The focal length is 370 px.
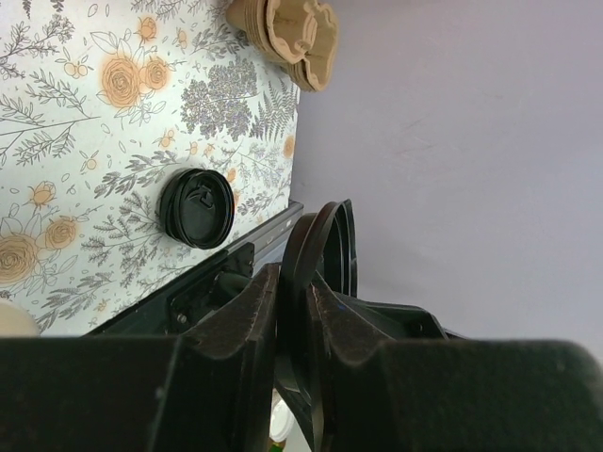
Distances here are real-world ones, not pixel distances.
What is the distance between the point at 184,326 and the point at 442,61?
553mm

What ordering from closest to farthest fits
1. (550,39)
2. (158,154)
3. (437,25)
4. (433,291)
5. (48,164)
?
(48,164)
(158,154)
(550,39)
(437,25)
(433,291)

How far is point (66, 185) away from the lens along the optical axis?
11.95 inches

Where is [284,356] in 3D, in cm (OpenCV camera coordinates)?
(-0.3, 4.4, 12.8)

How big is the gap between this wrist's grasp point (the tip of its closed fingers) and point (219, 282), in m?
0.405

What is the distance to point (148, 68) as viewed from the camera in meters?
0.345

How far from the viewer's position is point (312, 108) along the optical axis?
68.6 cm

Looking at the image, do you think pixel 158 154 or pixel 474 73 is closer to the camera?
pixel 158 154

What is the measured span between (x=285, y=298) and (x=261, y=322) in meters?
0.039

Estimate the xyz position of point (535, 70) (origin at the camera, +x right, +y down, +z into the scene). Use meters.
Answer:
(0.346, -0.228, 0.522)

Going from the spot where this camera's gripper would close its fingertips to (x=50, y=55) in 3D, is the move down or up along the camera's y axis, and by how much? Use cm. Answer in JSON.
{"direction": "up", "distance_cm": 14.5}

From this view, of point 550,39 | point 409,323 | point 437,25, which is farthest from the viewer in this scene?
point 437,25

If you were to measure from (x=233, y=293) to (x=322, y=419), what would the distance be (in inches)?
18.41

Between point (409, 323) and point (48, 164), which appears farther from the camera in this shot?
point (48, 164)

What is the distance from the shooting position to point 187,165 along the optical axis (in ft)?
1.419

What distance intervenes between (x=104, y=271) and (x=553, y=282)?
0.671 metres

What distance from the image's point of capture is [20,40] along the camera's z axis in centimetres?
24.6

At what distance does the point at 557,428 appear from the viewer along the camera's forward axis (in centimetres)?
2.9

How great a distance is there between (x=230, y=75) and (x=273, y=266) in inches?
15.00

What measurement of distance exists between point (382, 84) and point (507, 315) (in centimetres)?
47.2

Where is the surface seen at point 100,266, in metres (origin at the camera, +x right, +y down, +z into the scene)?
(-0.190, 0.037, 0.359)

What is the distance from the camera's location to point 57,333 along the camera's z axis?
0.335m

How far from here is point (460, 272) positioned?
678 mm

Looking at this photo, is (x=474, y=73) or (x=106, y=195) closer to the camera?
(x=106, y=195)

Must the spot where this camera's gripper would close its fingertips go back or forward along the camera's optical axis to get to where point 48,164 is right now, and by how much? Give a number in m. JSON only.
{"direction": "forward", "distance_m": 0.136}

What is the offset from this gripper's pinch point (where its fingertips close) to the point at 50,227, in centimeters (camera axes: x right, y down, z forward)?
(-20.0, -2.0, 15.2)

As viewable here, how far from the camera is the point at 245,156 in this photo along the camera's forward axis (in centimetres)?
54.0
